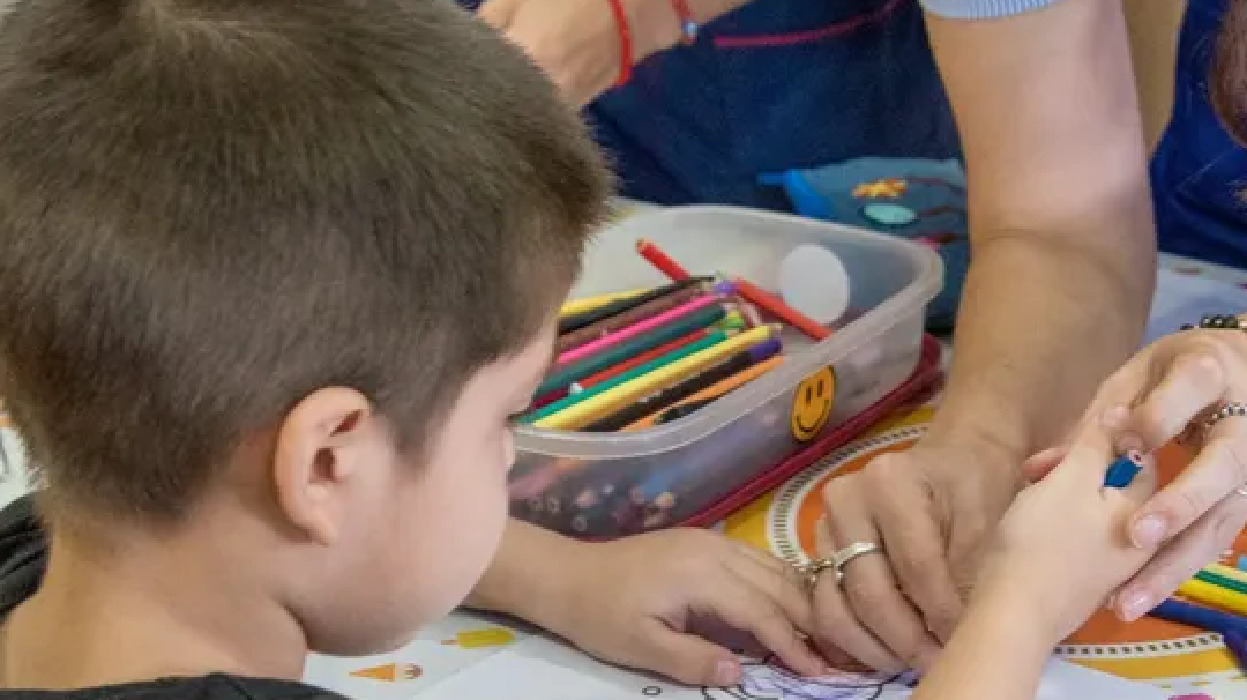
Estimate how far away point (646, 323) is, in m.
1.130
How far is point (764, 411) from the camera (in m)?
1.051
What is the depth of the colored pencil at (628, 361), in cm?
109.1
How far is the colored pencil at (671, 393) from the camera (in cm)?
105.8
